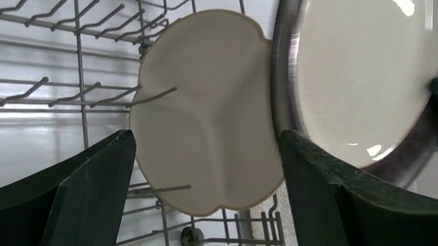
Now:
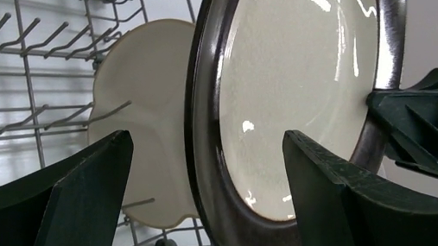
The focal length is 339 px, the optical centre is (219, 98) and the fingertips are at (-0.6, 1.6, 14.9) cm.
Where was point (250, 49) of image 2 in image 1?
[317, 34]
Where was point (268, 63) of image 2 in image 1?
[333, 46]
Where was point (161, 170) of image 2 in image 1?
[200, 158]
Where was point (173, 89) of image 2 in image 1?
[219, 79]
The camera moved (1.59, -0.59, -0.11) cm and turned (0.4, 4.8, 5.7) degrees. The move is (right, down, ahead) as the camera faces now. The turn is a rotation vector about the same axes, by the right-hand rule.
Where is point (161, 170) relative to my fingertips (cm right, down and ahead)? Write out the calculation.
In image 1: (200, 158)
Lens distortion: small, but there's too little parallax to triangulate reliably
Depth ≈ 34.2 cm
Right of the camera = (x − centre x) × depth ÷ focal length = (161 − 219) × 34.2 ÷ 339 = -5.9 cm
Down from the camera = (y − centre y) × depth ÷ focal length = (170 − 98) × 34.2 ÷ 339 = 7.3 cm
From the fingertips = (right, down, depth) − fingertips = (-5.9, 7.3, 34.2) − (-0.6, 1.6, 14.9) = (-5.3, 5.7, 19.3) cm
Is that point where the fingertips would close? no
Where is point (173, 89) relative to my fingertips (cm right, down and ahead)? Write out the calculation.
In image 1: (219, 79)
Lens distortion: small
With the camera's turn undone = (219, 79) rotated by (-0.4, -4.8, -5.7) degrees = (189, 83)
Disparity in x = 189 − 173 = 16 px
Pixels from centre = 189 − 219 = -30 px
Depth = (focal length × move right − pixels from centre × move ahead) ÷ disparity = (339 × 1.59 − (-30) × (-0.11)) ÷ 16 = (539.01 − 3.3) ÷ 16 = 535.71 ÷ 16 = 33.5 cm
Right of the camera = (x − centre x) × depth ÷ focal length = (173 − 219) × 33.5 ÷ 339 = -4.5 cm
Down from the camera = (y − centre y) × depth ÷ focal length = (89 − 98) × 33.5 ÷ 339 = -0.9 cm
From the fingertips = (right, down, depth) − fingertips = (-4.5, -0.9, 33.5) − (-0.6, 1.6, 14.9) = (-3.9, -2.5, 18.6) cm
Is that point where the fingertips would close? no
